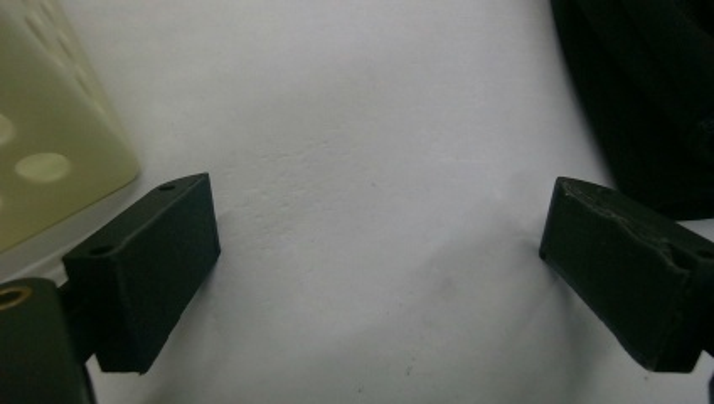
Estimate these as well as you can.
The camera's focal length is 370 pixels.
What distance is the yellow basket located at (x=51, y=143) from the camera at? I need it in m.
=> roughly 0.080m
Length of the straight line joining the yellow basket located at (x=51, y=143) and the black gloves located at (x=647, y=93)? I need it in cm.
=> roughly 16.1cm
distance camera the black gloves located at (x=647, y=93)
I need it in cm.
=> roughly 11.1cm
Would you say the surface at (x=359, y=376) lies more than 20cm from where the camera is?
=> no
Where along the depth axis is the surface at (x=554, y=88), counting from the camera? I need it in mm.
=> roughly 126mm
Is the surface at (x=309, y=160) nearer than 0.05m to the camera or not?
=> no
